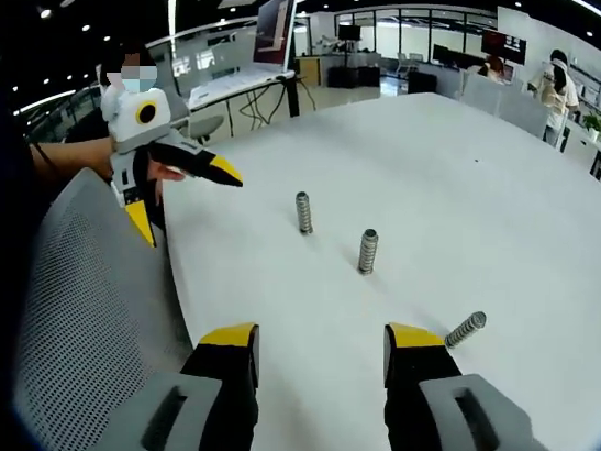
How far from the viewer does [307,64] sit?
161.95 inches

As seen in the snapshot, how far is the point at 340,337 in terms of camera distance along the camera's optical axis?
19.4 cm

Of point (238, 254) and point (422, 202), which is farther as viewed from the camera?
point (422, 202)

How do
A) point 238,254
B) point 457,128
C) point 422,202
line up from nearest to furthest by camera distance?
1. point 238,254
2. point 422,202
3. point 457,128

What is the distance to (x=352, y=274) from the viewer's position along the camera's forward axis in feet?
0.798

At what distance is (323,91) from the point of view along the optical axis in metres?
4.148

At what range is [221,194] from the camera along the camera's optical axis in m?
0.393

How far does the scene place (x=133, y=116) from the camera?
0.616 ft

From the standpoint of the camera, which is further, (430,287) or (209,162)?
(209,162)

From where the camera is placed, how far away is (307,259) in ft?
0.878

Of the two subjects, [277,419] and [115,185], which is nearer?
[277,419]

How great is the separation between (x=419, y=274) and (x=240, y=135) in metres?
0.573

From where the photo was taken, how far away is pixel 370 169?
0.395 meters

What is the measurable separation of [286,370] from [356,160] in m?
0.375

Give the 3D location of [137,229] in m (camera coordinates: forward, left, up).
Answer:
(0.182, 0.154, -0.003)

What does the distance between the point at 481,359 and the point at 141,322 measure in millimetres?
352

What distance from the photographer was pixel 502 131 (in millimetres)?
553

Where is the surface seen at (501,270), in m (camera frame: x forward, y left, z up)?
(0.206, -0.249, -0.056)

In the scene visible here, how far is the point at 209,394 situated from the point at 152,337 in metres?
0.208

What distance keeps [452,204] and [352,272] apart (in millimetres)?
205

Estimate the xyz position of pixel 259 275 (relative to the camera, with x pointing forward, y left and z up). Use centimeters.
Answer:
(25.8, 4.6, -5.7)

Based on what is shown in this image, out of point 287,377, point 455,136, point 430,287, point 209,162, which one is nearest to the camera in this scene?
point 287,377

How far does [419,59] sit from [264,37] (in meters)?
4.842
